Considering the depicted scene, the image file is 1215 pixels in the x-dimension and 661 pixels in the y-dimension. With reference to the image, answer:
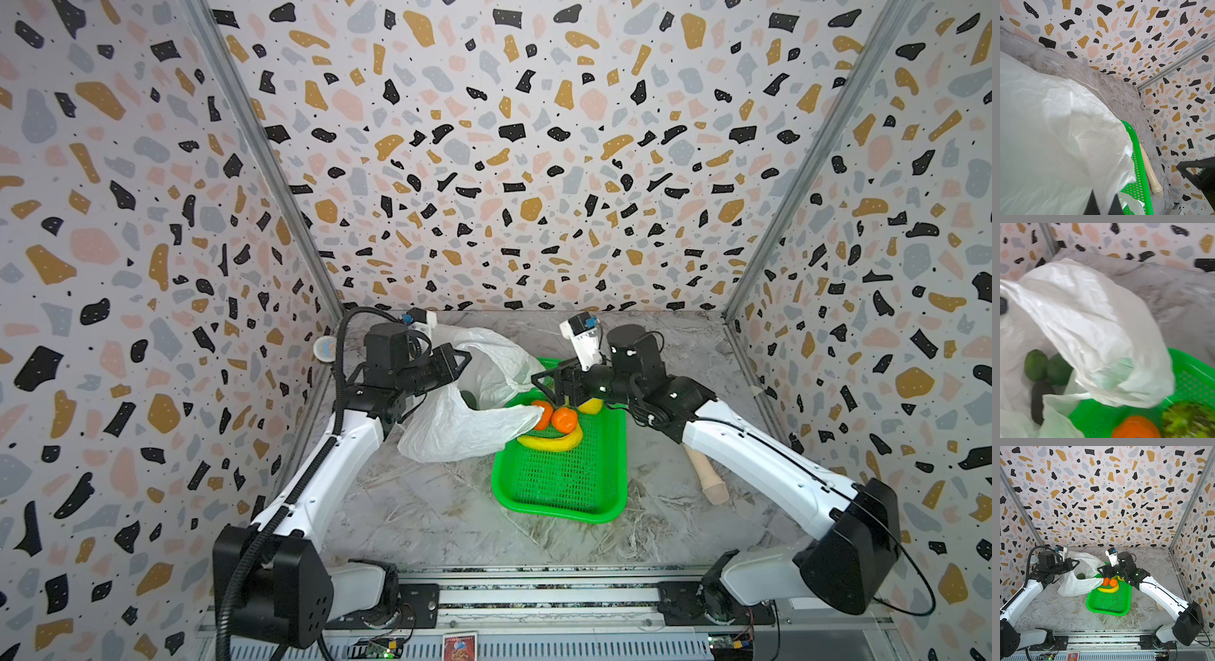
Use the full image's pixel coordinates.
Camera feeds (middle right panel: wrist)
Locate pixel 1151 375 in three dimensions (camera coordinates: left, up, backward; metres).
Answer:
(-0.049, -0.052, -0.241)

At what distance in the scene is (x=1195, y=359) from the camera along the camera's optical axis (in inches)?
11.46

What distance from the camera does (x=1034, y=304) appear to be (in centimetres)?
17.8

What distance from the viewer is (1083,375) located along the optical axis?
212 millimetres

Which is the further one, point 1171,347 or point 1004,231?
point 1004,231

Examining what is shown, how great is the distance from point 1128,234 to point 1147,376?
0.447m

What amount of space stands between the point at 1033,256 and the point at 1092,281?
0.581m

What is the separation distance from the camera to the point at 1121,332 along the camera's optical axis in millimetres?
205

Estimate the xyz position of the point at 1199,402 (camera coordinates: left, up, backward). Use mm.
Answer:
(-125, -97, -301)

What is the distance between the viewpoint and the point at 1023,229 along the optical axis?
632mm

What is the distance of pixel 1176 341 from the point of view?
422 mm

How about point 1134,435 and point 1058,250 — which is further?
point 1058,250

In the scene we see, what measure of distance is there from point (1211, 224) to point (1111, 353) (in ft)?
1.294

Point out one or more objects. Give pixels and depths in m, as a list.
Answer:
- bumpy green fruit (1195, 434): 0.261 m

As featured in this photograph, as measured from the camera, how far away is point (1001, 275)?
23.99 inches

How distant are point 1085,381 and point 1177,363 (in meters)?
0.155

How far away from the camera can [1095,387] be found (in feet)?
0.730

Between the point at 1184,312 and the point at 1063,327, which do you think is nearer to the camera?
the point at 1063,327
